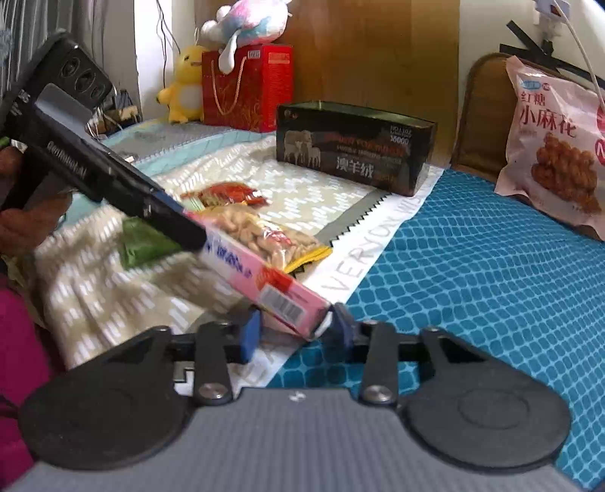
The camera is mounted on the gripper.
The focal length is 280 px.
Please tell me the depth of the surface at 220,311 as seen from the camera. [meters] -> The z-distance from the camera to the surface at 220,311 is 0.166 m.
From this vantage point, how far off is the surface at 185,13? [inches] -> The surface at 185,13 has a depth from the camera of 23.9 in.
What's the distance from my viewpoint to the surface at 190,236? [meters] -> The surface at 190,236 has a depth from the camera of 0.147 m.
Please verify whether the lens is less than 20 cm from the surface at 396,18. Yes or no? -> no
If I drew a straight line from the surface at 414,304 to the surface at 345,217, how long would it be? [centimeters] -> The distance separating the surface at 414,304 and the surface at 345,217 is roughly 11.4 cm.
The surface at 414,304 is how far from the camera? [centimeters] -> The estimated depth of the surface at 414,304 from the camera is 16.5 cm.
